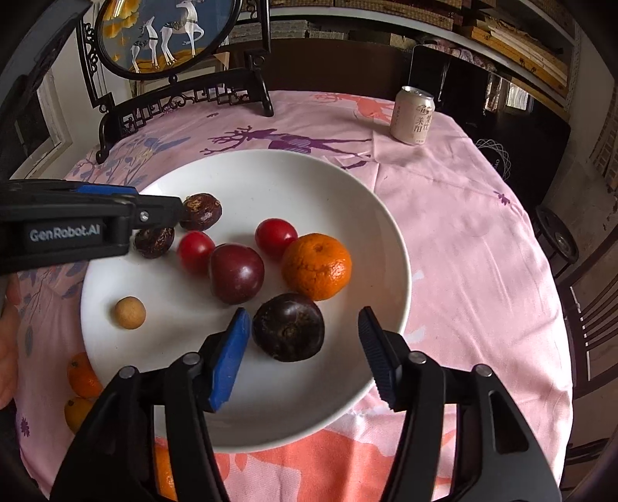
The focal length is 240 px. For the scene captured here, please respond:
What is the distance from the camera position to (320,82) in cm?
86.4

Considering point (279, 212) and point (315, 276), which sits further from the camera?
point (279, 212)

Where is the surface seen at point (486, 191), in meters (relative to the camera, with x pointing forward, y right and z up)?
(0.246, 0.246, 0.082)

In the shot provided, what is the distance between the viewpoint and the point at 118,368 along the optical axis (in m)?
0.110

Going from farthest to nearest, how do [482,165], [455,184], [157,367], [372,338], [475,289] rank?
[482,165] > [455,184] > [475,289] > [157,367] > [372,338]

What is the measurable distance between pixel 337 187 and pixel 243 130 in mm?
231

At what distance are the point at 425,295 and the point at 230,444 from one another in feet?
0.543

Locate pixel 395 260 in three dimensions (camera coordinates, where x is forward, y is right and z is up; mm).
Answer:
(153, 60, -6)

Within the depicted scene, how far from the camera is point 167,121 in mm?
402

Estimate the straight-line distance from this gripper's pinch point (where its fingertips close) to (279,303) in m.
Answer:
0.018

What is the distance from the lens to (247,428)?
0.316ft

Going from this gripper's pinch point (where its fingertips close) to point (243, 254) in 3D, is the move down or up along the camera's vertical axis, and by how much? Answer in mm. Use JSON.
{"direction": "up", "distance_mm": 35}

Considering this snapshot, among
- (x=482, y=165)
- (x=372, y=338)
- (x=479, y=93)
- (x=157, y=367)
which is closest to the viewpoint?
(x=372, y=338)

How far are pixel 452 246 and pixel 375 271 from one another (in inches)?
3.96

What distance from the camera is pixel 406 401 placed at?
0.205 feet

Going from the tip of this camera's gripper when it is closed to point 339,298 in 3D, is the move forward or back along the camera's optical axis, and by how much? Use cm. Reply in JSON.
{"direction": "forward", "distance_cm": 3.2}

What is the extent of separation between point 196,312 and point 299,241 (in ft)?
0.294

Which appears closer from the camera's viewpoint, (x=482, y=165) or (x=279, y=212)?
(x=279, y=212)

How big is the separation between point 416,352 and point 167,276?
18.1 centimetres

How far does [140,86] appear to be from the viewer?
2.908 feet

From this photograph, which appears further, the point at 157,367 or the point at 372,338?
the point at 157,367

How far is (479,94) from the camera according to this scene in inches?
57.28

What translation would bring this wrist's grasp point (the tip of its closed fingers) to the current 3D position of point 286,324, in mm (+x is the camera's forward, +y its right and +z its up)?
(-2, -12, -4)

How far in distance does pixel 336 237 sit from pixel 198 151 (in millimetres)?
239

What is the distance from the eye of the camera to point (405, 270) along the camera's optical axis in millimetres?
143

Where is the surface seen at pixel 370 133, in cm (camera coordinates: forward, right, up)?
(33.9, 10.5, 19.1)

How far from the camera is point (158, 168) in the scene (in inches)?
10.77
